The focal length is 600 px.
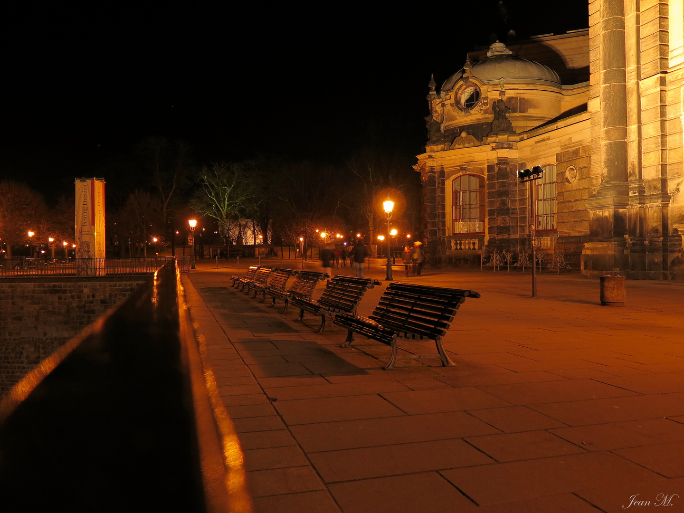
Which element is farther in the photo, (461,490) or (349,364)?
(349,364)

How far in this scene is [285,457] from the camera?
3.80 meters

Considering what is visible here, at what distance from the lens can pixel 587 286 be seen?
1997cm

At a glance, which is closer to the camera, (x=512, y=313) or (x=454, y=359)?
(x=454, y=359)

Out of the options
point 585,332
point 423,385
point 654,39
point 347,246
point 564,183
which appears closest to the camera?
point 423,385

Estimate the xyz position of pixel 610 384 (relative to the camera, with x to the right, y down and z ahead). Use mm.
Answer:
(2645, 1258, 5887)

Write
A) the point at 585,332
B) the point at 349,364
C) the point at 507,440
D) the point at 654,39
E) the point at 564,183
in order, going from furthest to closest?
the point at 564,183 > the point at 654,39 > the point at 585,332 > the point at 349,364 > the point at 507,440

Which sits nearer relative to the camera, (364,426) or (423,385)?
(364,426)

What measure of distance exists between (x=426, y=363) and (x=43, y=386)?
14.7 feet

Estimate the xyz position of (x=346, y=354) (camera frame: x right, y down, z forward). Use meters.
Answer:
(0.06, 1.25, 7.59)

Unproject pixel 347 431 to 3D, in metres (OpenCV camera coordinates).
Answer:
(0.04, 1.29, 4.39)

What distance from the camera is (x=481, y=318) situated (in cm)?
1144

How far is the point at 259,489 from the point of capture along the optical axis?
3.26m

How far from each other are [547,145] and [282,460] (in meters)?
32.8

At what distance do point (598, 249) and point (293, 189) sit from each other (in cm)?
4394

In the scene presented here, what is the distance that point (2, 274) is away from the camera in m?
29.0

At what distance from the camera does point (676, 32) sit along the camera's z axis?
69.7 feet

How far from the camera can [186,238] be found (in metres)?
77.0

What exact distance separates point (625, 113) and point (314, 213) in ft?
140

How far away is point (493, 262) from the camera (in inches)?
1368

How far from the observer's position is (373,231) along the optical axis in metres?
63.5

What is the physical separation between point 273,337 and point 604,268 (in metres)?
17.8

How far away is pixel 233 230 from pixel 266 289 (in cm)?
5978
